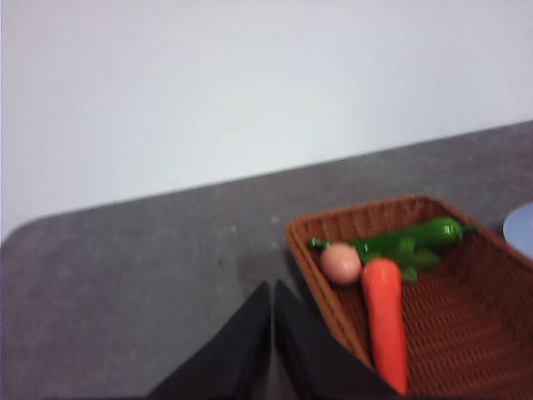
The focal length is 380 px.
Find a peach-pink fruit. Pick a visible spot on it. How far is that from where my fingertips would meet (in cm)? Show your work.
Where the fingertips would meet: pixel (275, 291), depth ≈ 12.3 cm
Peach-pink fruit: pixel (341, 263), depth ≈ 39.1 cm
Forward = object depth − fingertip depth = 39.1 − 12.3 = 26.8 cm
Right of the fingertips ≈ 6.9 cm
Down from the fingertips ≈ 3.6 cm
Total distance = √(forward² + right² + down²) = √(26.8² + 6.9² + 3.6²) = 27.9 cm
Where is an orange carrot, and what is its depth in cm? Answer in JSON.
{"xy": [387, 321], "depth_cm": 32.1}
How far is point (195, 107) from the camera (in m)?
0.69
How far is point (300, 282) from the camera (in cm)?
44.4
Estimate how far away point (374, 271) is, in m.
0.36
